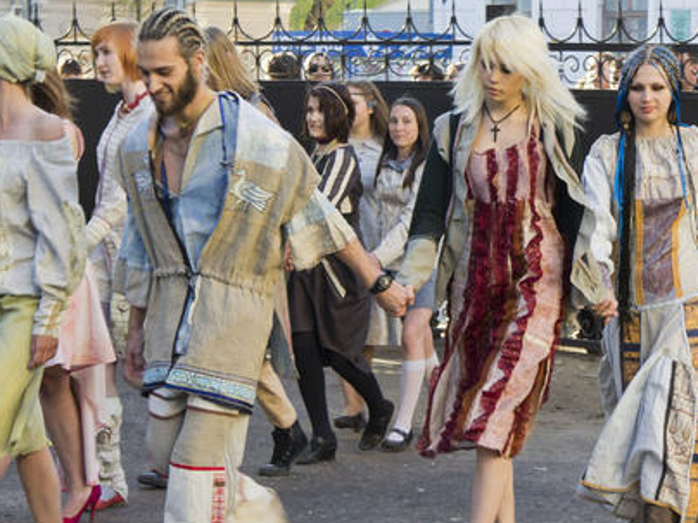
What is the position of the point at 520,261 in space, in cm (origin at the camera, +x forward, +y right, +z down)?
(631, 55, 0)

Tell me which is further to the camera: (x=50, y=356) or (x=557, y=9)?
(x=557, y=9)

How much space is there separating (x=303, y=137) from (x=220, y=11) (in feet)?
162

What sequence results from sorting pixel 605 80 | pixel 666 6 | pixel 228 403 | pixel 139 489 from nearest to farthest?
pixel 228 403
pixel 139 489
pixel 605 80
pixel 666 6

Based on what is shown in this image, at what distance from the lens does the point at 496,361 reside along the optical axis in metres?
6.33

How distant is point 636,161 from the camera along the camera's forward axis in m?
6.66

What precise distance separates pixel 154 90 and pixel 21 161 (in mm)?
542

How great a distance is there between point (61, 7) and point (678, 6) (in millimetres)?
30292

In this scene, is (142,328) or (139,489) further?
(139,489)

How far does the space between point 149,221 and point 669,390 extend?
71.0 inches

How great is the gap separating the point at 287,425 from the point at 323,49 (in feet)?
23.6

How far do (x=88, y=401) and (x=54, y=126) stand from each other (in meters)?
1.55

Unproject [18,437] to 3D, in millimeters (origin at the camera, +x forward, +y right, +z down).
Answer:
(6315, -1046, 558)

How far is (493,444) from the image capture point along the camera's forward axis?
6228mm

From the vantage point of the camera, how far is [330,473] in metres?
8.80

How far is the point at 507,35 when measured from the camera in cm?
624

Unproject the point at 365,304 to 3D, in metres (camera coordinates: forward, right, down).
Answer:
(9.38, 0.08, 0.20)

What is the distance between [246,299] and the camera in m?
6.08

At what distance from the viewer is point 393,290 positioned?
6.16 m

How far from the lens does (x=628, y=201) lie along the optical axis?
6653 millimetres

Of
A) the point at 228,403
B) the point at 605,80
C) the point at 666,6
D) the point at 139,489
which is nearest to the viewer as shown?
the point at 228,403

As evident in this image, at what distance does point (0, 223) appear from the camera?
6284 millimetres

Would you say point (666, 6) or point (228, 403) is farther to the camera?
point (666, 6)
